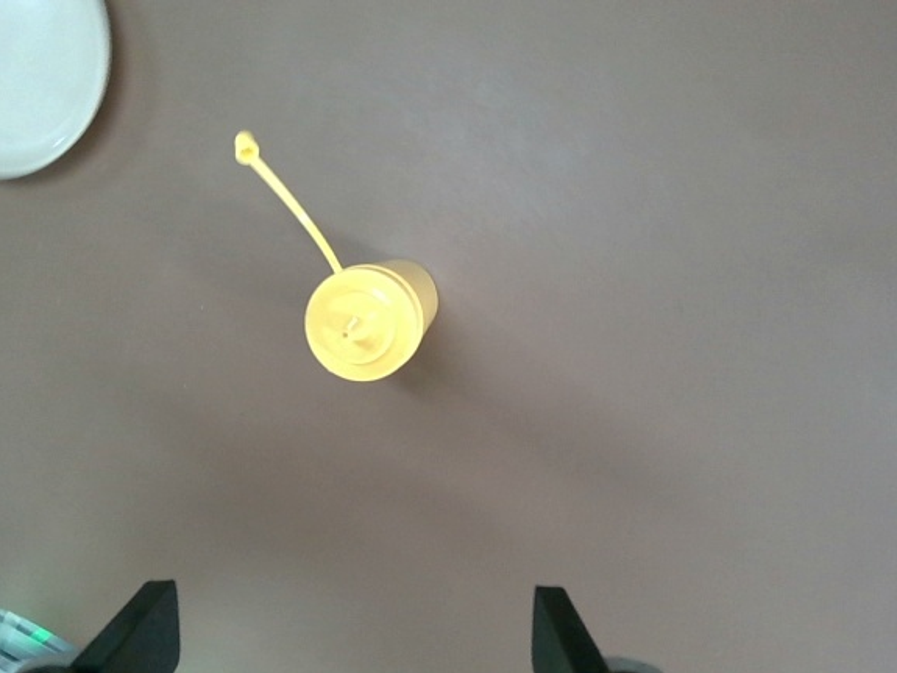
Query: How far ahead of your fingertips is the yellow bottle @ (x=367, y=320), counting only the way the gripper faces in inches?
Result: 6.3
Query: Need the vertical delta between the gripper's pointing axis and the yellow bottle @ (x=367, y=320) in gripper coordinates. Report lengths in inches. Positive means up.
Result: 2.8
